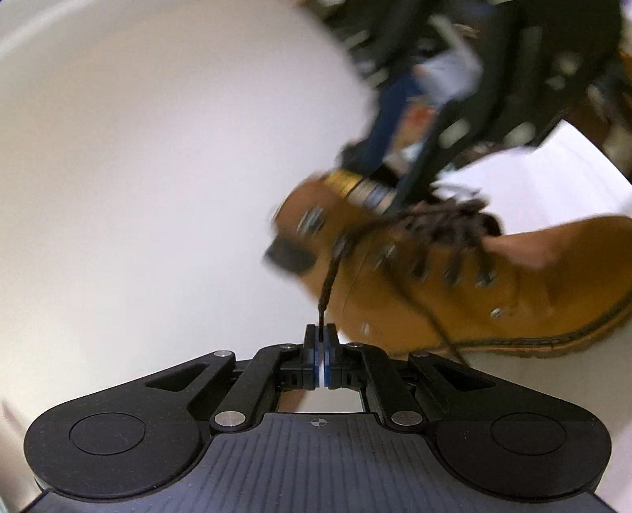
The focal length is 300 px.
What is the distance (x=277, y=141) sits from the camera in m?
1.68

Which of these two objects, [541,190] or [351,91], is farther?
[351,91]

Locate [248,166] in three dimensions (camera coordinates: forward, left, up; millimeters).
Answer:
(1573, 373, 494)

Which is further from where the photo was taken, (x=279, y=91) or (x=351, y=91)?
(x=351, y=91)

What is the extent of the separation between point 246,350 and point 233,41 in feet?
6.32

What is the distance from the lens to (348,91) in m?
2.03

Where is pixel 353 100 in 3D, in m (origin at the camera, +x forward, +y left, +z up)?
(2.042, -0.281, 1.184)

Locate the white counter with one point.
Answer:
(578, 155)

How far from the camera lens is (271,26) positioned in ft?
5.62

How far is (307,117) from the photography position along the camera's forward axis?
5.933 ft

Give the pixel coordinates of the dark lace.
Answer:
(332, 271)

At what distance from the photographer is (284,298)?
162.6 cm

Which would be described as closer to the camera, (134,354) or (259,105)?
(134,354)

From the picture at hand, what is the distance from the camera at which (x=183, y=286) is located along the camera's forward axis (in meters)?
1.34

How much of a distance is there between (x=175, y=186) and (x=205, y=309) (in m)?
0.63

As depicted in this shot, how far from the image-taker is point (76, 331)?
3.358 feet

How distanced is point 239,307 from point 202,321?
20.8 cm

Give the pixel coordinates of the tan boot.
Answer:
(470,291)

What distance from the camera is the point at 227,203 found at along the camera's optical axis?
149.9 cm

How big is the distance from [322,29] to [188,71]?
1.26m
